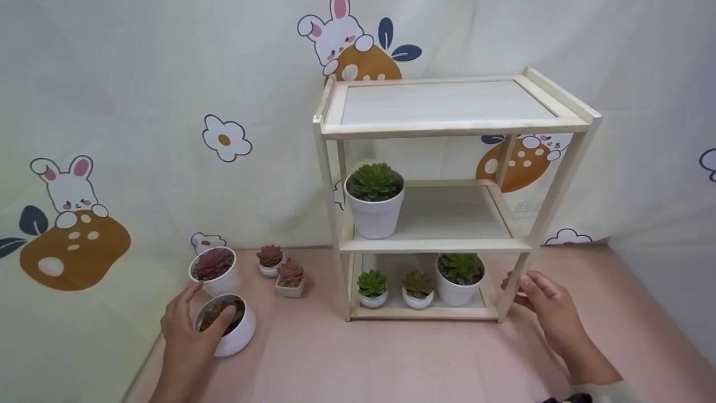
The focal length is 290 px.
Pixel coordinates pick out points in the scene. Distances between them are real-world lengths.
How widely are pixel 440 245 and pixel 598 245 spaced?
52.0 cm

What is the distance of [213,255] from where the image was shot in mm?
602

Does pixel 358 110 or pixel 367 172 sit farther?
pixel 367 172

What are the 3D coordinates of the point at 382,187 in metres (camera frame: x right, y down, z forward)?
(0.028, -0.017, 0.409)

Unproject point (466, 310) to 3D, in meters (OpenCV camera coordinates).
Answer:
(0.199, 0.212, 0.559)

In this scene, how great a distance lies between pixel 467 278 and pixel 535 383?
0.646 ft

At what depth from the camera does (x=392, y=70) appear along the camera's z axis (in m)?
0.450

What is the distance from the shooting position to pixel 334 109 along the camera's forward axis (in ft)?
1.227

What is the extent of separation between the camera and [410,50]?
0.415m

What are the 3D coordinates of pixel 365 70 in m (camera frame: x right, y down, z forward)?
(0.004, -0.200, 0.453)

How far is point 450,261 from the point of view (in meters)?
0.533

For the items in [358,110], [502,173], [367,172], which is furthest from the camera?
[502,173]

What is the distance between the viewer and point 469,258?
20.63 inches

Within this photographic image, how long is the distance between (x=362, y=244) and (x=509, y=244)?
225 millimetres

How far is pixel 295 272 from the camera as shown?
60.4cm

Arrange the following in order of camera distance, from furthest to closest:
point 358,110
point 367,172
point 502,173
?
1. point 502,173
2. point 367,172
3. point 358,110

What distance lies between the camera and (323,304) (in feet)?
2.055

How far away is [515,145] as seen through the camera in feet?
1.715

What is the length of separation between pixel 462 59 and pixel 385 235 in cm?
28.9

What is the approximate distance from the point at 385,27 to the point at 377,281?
0.421 metres

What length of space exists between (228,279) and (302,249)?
178 millimetres

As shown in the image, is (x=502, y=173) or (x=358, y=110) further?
(x=502, y=173)
